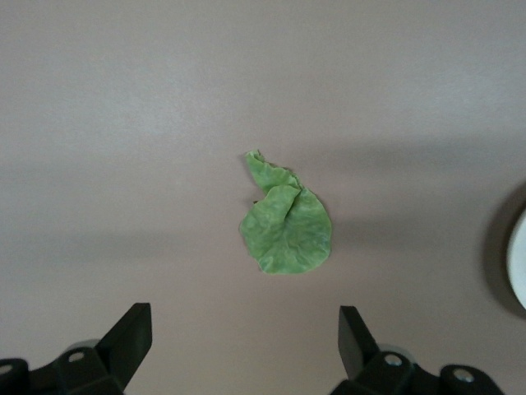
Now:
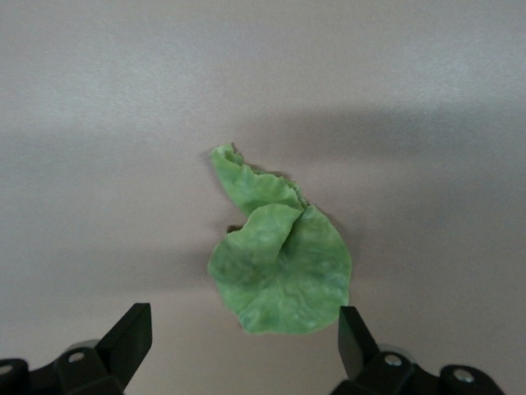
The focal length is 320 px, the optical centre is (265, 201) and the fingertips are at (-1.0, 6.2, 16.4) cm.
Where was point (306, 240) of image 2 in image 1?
[302, 209]
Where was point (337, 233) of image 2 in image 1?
[321, 205]
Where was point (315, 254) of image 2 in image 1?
[308, 219]
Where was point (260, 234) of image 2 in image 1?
[274, 204]
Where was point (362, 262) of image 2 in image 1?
[338, 226]
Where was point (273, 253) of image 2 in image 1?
[282, 216]
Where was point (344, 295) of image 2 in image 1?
[327, 247]
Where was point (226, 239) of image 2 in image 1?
[253, 208]
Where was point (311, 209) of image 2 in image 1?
[305, 190]
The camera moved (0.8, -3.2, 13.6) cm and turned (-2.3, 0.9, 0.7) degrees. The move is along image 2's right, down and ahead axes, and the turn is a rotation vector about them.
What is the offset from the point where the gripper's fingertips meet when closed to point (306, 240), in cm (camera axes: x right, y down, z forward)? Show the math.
Same point in image 1: (302, 209)
Lens distortion: small
Corrected for the turn = (302, 209) rotated by (2.3, -0.9, -0.7) degrees = (297, 196)
Shift in y = 196 - 240 = -44 px
Pixels from centre = 196 - 201 = -5 px
Depth = (focal length * move down - pixels from centre * move ahead) / shift = (320 * (-3.2) - (-5) * 13.6) / (-44) = (-1024 - (-68)) / (-44) = -956 / (-44) = 21.7 cm
Right of the camera = (x - centre x) * depth / focal length = (306 - 265) * 21.7 / 320 = 2.8 cm
Down from the camera = (y - centre y) * depth / focal length = (240 - 201) * 21.7 / 320 = 2.6 cm
Offset = (right, down, depth) - fingertips = (2.8, 2.6, 21.7) - (-1.0, 6.2, 16.4) = (3.8, -3.6, 5.3) cm
Would closing now pinch that exact spot? no
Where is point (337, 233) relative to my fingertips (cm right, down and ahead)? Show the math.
Same point in image 1: (321, 205)
Lens distortion: small
Corrected for the turn = (321, 205) rotated by (2.3, -0.9, -0.7) degrees = (316, 192)
Shift in y = 192 - 233 = -41 px
Pixels from centre = 192 - 201 = -9 px
Depth = (focal length * move down - pixels from centre * move ahead) / shift = (320 * (-3.2) - (-9) * 13.6) / (-41) = (-1024 - (-122.4)) / (-41) = -901.6 / (-41) = 22.0 cm
Right of the camera = (x - centre x) * depth / focal length = (337 - 265) * 22.0 / 320 = 5.0 cm
Down from the camera = (y - centre y) * depth / focal length = (233 - 201) * 22.0 / 320 = 2.2 cm
Offset = (right, down, depth) - fingertips = (5.0, 2.2, 22.0) - (-1.0, 6.2, 16.4) = (6.0, -4.0, 5.6) cm
Would closing now pinch that exact spot? no
